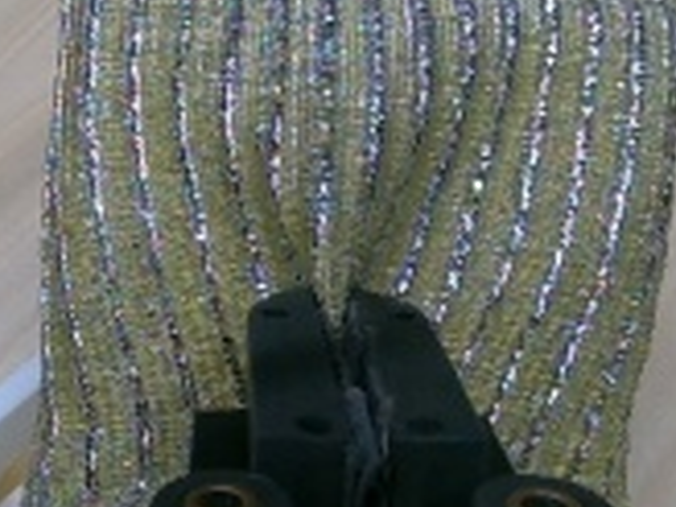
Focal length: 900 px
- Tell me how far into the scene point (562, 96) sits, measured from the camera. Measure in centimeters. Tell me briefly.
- Point (562, 96) is at a depth of 13.9 centimeters.
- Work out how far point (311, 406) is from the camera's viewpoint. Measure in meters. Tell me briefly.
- The distance between the lens and point (311, 406) is 0.086 meters.
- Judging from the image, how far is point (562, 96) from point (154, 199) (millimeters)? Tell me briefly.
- Going straight from point (562, 96) to point (154, 199) covers 63 millimeters.
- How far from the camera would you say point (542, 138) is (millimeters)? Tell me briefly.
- From the viewpoint of this photo, point (542, 138) is 138 millimeters away.
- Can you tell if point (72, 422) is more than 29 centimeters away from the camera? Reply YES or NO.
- NO
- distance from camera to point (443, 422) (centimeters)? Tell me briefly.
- The distance between the lens and point (443, 422) is 8.3 centimeters.
